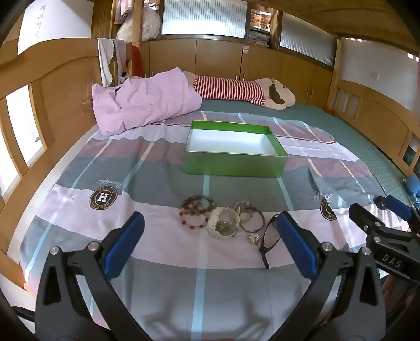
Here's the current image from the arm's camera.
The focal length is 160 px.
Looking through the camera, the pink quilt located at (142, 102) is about 24.8in away.
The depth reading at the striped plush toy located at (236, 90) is 41.2in.
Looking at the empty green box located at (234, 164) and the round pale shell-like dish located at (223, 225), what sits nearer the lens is the round pale shell-like dish.
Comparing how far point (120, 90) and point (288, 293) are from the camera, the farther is point (120, 90).
